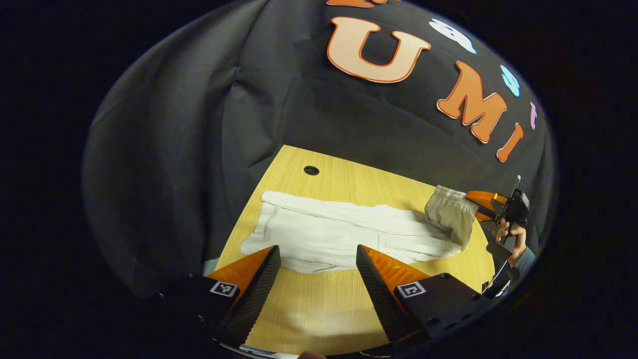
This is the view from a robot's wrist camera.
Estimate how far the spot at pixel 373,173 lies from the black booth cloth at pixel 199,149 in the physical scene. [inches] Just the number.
27.4
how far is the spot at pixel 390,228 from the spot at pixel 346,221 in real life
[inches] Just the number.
5.7
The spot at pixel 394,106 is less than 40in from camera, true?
Yes.
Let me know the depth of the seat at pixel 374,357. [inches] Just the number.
Not visible.
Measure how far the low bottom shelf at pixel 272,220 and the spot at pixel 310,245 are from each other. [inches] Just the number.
No low bottom shelf in this image.
